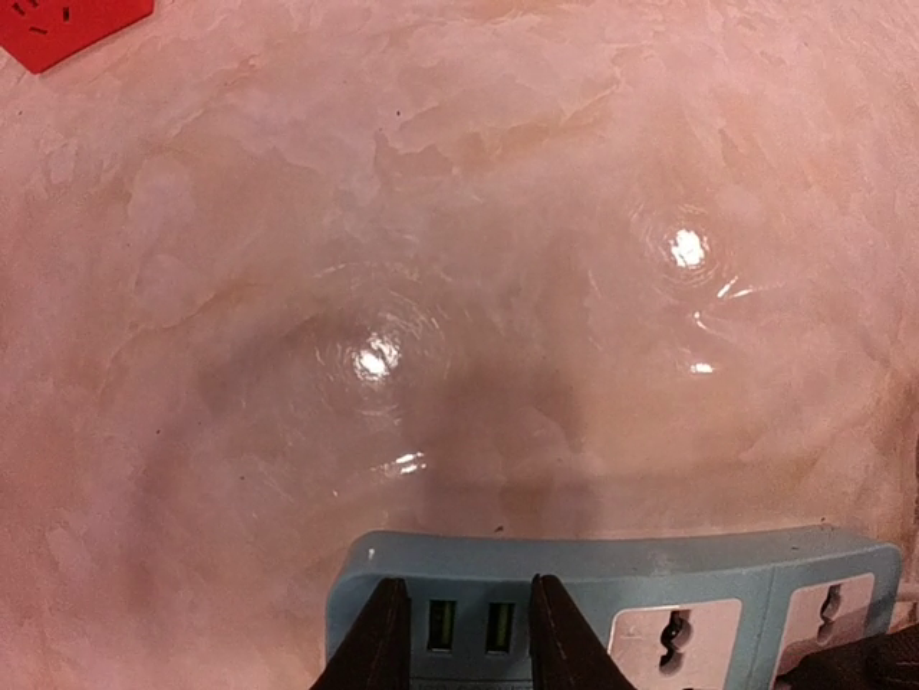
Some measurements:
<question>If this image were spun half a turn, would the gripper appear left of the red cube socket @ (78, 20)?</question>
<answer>yes</answer>
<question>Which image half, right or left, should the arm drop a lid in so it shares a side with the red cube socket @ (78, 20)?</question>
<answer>left</answer>
